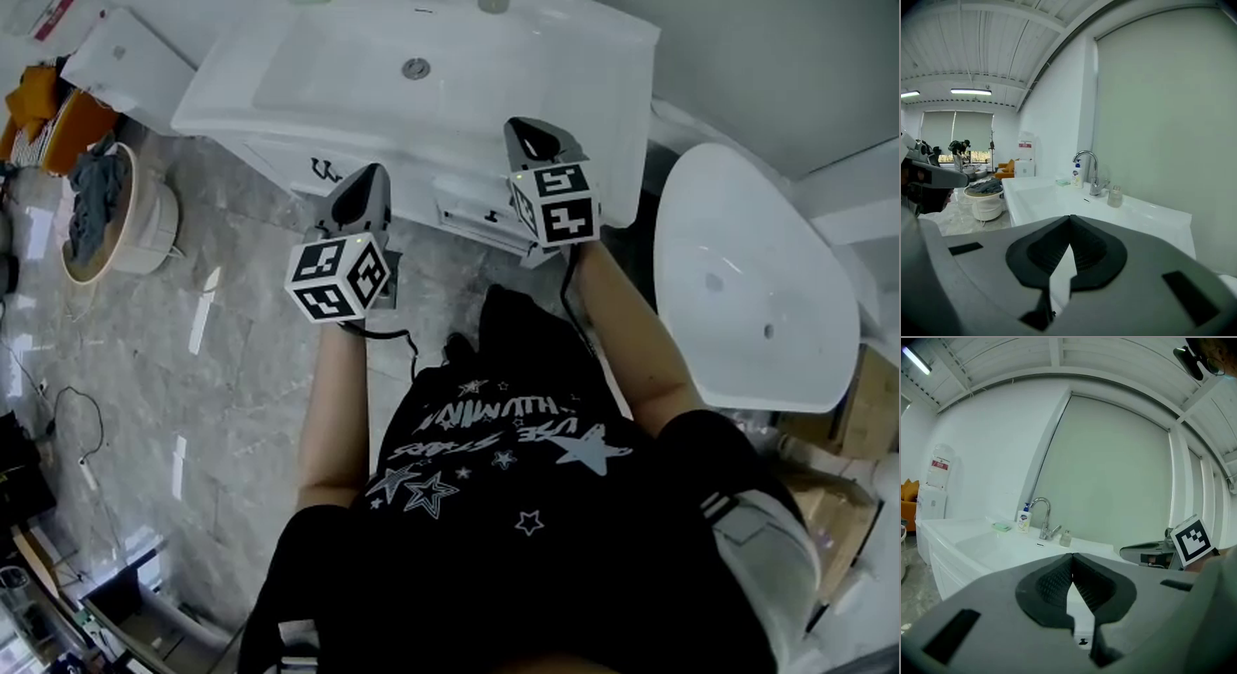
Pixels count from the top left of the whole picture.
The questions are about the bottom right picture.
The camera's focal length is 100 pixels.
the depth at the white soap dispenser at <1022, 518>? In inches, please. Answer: It's roughly 23.8 in from the lens.
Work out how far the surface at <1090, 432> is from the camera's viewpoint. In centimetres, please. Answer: It's about 90.2 cm away.
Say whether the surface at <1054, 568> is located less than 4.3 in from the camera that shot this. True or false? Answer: True
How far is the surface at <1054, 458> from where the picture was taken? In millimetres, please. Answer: 878 mm or so.
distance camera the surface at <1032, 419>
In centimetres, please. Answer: The camera is 73.7 cm from the surface at <1032, 419>.
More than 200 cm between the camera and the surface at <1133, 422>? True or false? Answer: False
